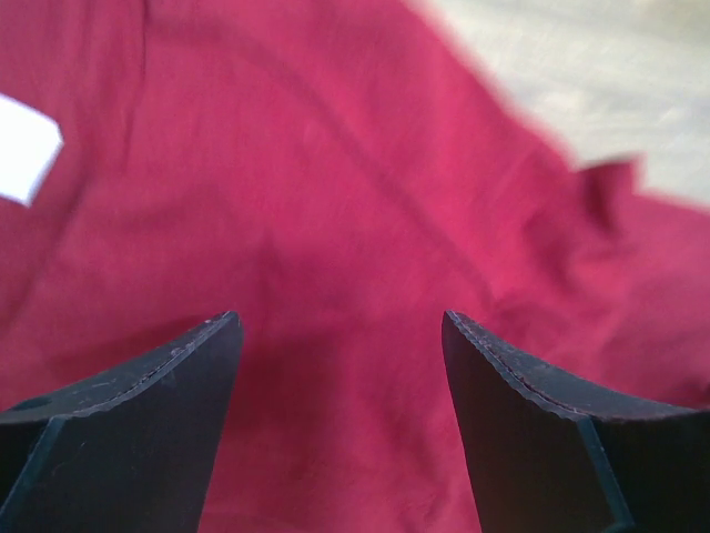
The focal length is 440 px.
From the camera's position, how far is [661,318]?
25.7 centimetres

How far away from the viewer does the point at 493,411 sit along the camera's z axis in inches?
3.87

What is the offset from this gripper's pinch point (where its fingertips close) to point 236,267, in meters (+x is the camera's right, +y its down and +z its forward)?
(-0.041, -0.018, 0.017)

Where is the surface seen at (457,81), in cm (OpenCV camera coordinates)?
(4.9, -9.3, 21.1)

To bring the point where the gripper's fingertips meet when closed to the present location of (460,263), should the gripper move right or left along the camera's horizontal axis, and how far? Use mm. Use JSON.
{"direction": "right", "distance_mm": 54}

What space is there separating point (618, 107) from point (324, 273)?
21.6 centimetres

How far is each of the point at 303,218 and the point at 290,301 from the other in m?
0.03

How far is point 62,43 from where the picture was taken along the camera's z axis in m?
0.15

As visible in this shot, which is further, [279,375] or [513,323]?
[513,323]

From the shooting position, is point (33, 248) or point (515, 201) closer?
point (33, 248)

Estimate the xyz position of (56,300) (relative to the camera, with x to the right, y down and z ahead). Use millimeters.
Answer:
(-101, 9, 143)

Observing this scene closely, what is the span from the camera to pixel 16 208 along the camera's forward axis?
14.0 cm

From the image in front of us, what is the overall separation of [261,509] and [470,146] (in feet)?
0.61

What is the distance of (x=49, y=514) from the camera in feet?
0.21

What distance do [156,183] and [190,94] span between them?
3.6 centimetres

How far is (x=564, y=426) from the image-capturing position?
0.210 feet

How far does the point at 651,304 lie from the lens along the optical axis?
252mm

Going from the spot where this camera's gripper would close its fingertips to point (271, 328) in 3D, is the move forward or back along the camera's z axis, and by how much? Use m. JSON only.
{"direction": "forward", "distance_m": 0.025}

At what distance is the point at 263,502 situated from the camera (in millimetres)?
173

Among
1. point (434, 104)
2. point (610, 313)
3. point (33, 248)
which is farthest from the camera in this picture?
point (610, 313)

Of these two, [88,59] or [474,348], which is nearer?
[474,348]

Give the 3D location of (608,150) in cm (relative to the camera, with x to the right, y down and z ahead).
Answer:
(14.9, -7.3, 25.7)

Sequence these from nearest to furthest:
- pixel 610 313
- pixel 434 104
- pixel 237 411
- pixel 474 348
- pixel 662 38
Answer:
pixel 474 348
pixel 237 411
pixel 434 104
pixel 610 313
pixel 662 38

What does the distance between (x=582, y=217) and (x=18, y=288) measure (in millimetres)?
251

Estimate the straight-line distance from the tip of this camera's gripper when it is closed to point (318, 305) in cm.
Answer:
3.1

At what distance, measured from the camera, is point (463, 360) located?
125mm

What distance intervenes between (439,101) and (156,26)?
12.2 centimetres
